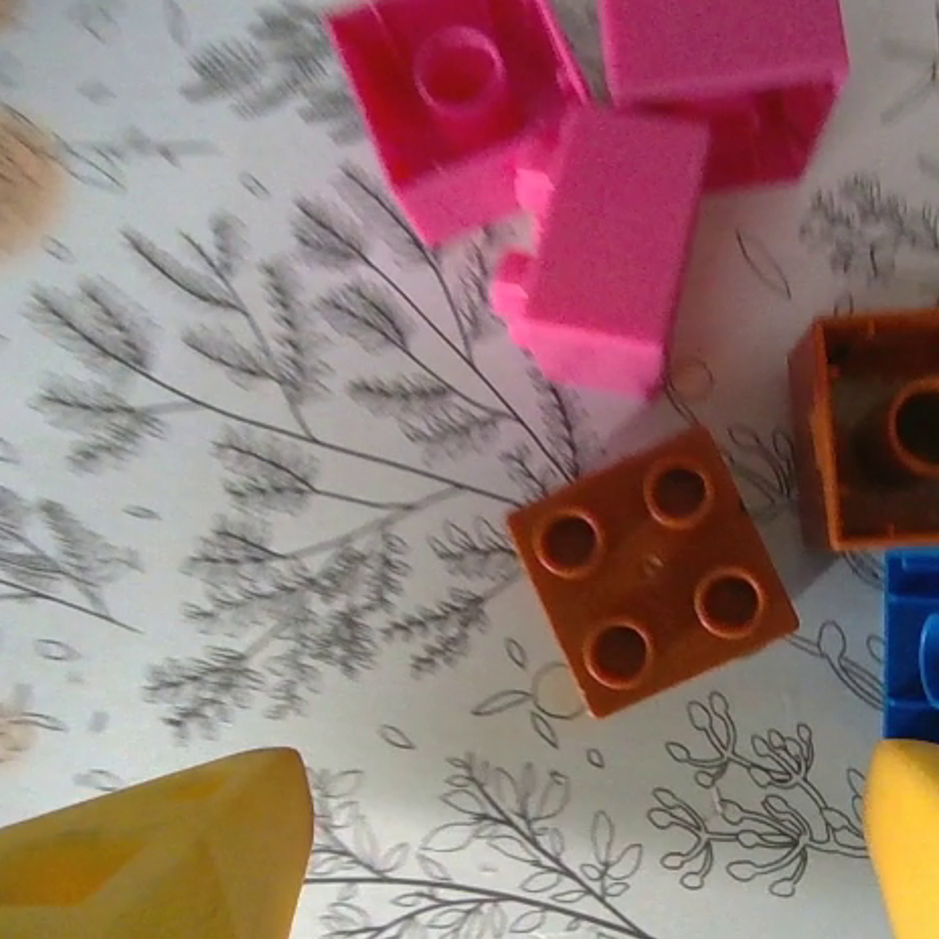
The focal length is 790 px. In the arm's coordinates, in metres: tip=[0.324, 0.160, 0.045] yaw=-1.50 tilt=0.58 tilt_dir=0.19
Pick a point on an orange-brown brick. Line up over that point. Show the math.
Orange-brown brick: at (650, 571)
Where the gripper would land: (602, 736)
Gap right in the image ≈ 0.009 m
Gap up in the image ≈ 0.025 m
Image right, in the arm's axes = (cos(yaw), sin(yaw)) = (cos(-1.50), sin(-1.50)) = (0.071, -0.997)
Image up, in the arm's axes = (-sin(yaw), cos(yaw)) = (0.997, 0.071)
Move = gap right * image right + gap up * image up = 0.009 * (0.071, -0.997) + 0.025 * (0.997, 0.071) = (0.026, -0.007) m
New position = tip + move = (0.324, 0.160) + (0.026, -0.007) = (0.350, 0.153) m
Distance to move = sqrt(0.026^2 + (-0.007)^2) = 0.027 m
Lined up already (within 0.02 m)? 0.027 >= 0.02, so no
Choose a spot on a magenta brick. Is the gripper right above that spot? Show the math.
Magenta brick: at (458, 79)
Where the gripper would land: (602, 736)
Gap right in the image ≈ -0.017 m
Gap up in the image ≈ 0.098 m
Image right, in the arm's axes = (cos(yaw), sin(yaw)) = (cos(-1.50), sin(-1.50)) = (0.071, -0.997)
Image up, in the arm's axes = (-sin(yaw), cos(yaw)) = (0.997, 0.071)
Move = gap right * image right + gap up * image up = -0.017 * (0.071, -0.997) + 0.098 * (0.997, 0.071) = (0.096, 0.024) m
New position = tip + move = (0.324, 0.160) + (0.096, 0.024) = (0.420, 0.184) m
Distance to move = sqrt(0.096^2 + 0.024^2) = 0.099 m
Lined up (within 0.02 m)? 0.099 >= 0.02, so no
